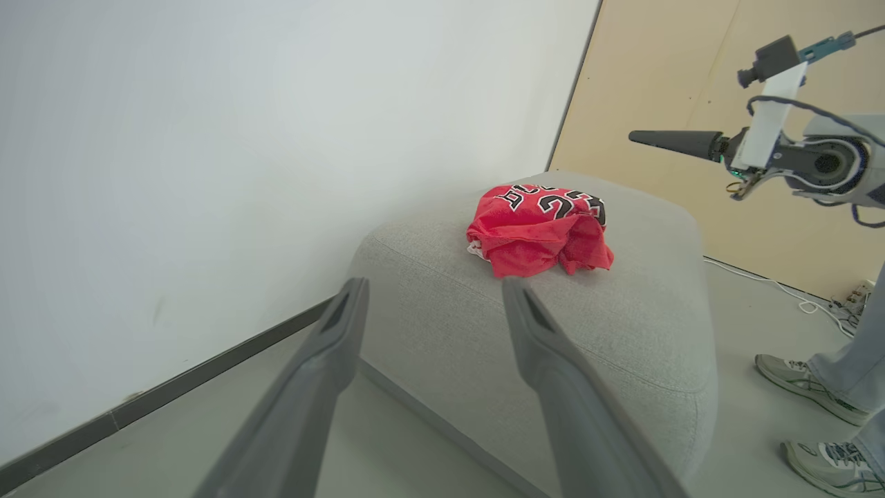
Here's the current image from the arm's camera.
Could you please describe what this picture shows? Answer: A crumpled red sports jersey lies on a grey upholstered seat beside a white wall, with gripper fingers in the foreground and a robot arm and a person's feet at the right.
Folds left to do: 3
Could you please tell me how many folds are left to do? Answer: There are 3 folds left to do.
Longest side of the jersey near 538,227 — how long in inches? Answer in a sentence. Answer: The real-world length of the jersey near 538,227 comes to approximately 7.2 in.
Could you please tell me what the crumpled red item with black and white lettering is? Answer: A sports jersey
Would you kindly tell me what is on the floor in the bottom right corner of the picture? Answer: A person's shoes
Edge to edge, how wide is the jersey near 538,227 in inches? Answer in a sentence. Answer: From the image, the width of the jersey near 538,227 is estimated at 4.7 in.
